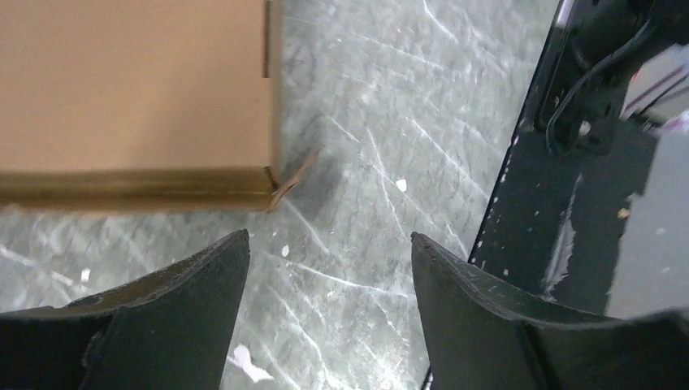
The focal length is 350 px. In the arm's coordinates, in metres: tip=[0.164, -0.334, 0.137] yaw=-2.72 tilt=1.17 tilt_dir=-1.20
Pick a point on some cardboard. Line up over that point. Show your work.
Cardboard: pixel (142, 83)
Where the gripper would land: (319, 263)
Gap right in the picture ≈ -0.117 m
Gap up in the picture ≈ 0.104 m
Picture right, in the arm's axes = (cos(yaw), sin(yaw)) = (cos(-2.72), sin(-2.72)) = (-0.912, -0.409)
Picture up, in the arm's axes = (-sin(yaw), cos(yaw)) = (0.409, -0.912)
Move = gap right × picture right + gap up × picture up = -0.117 × (-0.912, -0.409) + 0.104 × (0.409, -0.912) = (0.149, -0.047) m
Target = tip + move = (0.164, -0.334) + (0.149, -0.047) = (0.313, -0.381) m
Distance to move = √(0.149² + (-0.047)²) = 0.156 m
Lined up before moving (within 0.02 m)? 0.156 ≥ 0.02, so no
